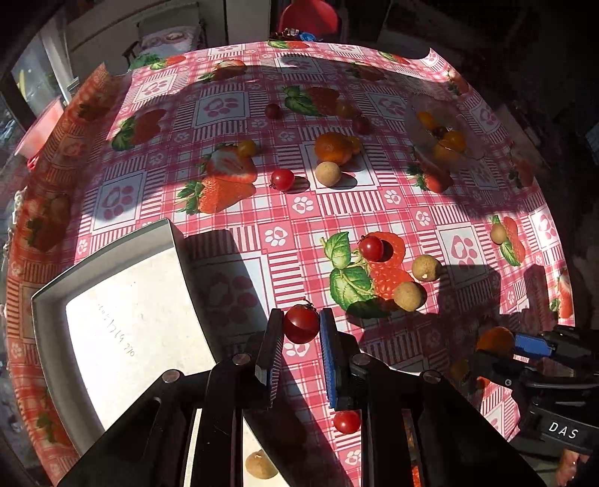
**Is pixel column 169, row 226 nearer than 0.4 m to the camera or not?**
Yes.

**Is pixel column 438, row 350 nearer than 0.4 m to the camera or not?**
Yes.

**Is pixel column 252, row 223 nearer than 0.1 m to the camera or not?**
No.

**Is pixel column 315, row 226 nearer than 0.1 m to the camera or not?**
No.

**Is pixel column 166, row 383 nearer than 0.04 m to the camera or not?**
No.

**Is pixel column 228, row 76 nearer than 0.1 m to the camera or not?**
No.

